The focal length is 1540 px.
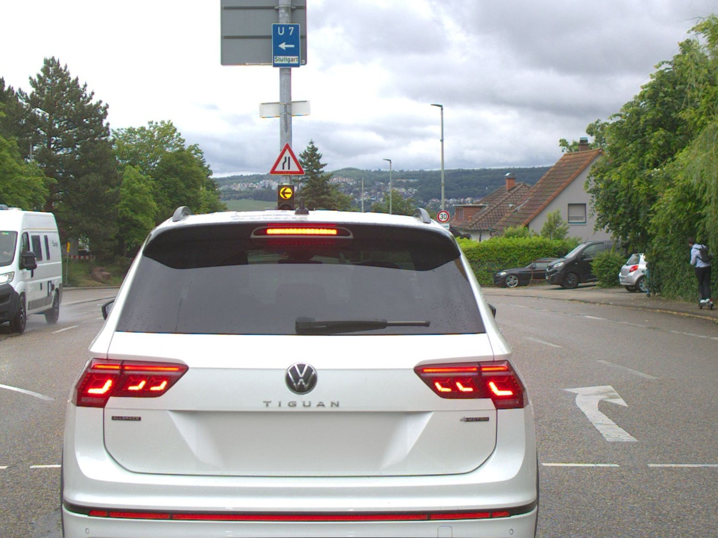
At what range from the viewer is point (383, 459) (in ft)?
17.5

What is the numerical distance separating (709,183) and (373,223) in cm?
2974

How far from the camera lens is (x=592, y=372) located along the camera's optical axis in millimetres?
19176

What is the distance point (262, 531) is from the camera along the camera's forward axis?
521 cm

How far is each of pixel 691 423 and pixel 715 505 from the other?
449 cm

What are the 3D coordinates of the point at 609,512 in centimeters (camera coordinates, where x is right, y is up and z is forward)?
(146, -142, 901)

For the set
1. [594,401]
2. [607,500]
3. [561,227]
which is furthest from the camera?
[561,227]

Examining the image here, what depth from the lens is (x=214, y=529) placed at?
5.20 meters

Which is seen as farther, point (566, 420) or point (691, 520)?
point (566, 420)

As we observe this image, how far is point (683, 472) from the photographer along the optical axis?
1070 centimetres

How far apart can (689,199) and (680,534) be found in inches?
1320

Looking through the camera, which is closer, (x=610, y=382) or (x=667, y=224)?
(x=610, y=382)

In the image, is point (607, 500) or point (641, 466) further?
point (641, 466)

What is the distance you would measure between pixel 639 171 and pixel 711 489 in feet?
126

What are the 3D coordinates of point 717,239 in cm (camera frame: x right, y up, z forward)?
(988, 81, 4250)

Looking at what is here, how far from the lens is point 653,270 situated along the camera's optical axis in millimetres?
55493

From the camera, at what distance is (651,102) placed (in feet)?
160

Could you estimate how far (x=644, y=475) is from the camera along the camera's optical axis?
10.4 meters

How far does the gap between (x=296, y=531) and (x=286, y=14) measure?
31037 mm

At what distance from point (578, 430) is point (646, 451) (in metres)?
1.34

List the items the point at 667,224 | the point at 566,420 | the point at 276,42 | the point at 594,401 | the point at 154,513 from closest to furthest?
the point at 154,513 < the point at 566,420 < the point at 594,401 < the point at 276,42 < the point at 667,224

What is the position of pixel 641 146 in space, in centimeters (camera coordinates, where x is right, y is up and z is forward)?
(876, 376, 4773)

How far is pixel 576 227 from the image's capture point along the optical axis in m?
75.9
